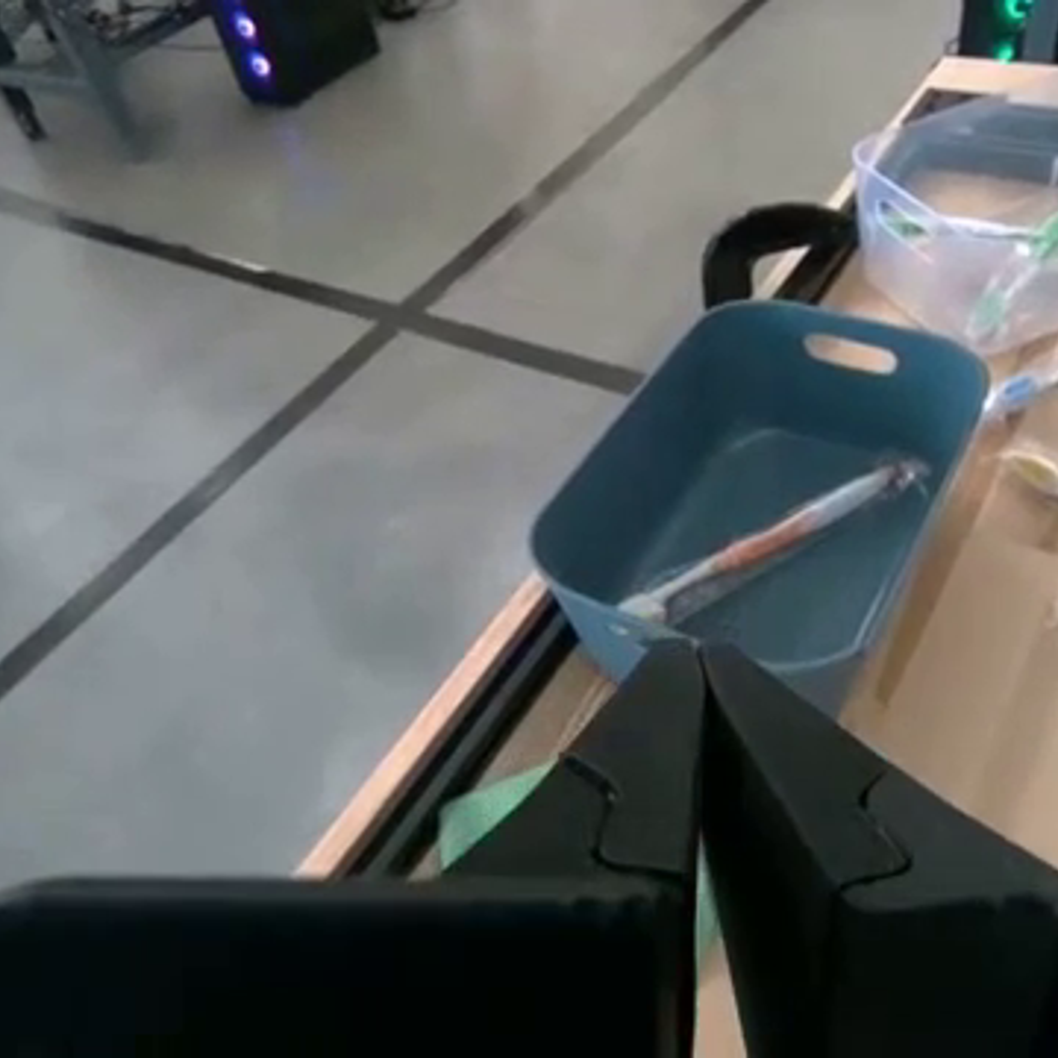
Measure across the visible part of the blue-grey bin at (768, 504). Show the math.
Physical size ~ 15.5 cm
Edge pixels: (607, 431), (910, 568)
Size in pixels = sqrt((910 - 607)**2 + (568 - 431)**2) = 333 px
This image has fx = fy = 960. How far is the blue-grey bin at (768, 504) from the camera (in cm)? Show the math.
Distance from the camera = focal length * physical size / size in pixels = 960 * 15.5 / 333 = 44.7 cm
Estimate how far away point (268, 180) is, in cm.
276.5
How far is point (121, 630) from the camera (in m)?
1.649
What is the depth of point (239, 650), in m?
1.581
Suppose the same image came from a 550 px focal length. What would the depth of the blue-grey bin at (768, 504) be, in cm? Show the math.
Distance from the camera = focal length * physical size / size in pixels = 550 * 15.5 / 333 = 25.6 cm
